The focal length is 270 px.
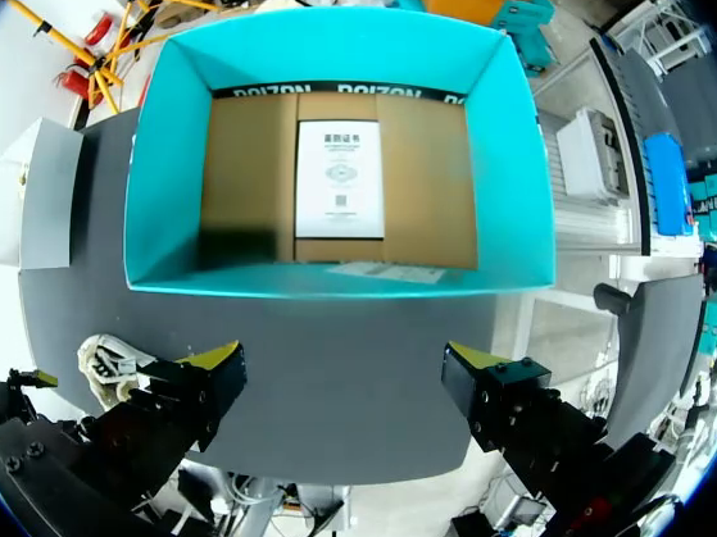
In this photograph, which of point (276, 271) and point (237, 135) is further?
point (237, 135)

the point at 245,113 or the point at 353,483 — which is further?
the point at 353,483

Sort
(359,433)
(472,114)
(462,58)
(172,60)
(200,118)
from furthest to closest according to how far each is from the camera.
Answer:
(359,433) → (472,114) → (200,118) → (462,58) → (172,60)

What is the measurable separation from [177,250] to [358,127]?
0.28 meters

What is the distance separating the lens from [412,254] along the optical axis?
0.35 metres

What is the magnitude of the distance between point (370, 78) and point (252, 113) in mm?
174

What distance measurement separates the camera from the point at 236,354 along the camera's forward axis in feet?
0.31

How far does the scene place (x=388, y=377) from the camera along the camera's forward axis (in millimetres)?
363

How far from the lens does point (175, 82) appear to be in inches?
8.14

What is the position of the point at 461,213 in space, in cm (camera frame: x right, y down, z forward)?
(14.0, -7.4, 34.7)

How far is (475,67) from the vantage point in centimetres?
25.2

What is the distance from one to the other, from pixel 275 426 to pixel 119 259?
0.38 metres

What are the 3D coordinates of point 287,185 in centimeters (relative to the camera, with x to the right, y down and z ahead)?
(-9.2, -10.8, 33.4)

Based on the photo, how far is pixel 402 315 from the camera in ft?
1.17

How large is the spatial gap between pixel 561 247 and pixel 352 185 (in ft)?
4.02

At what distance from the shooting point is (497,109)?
0.844ft

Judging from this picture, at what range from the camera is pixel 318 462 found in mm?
369

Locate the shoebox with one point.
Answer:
(339, 278)
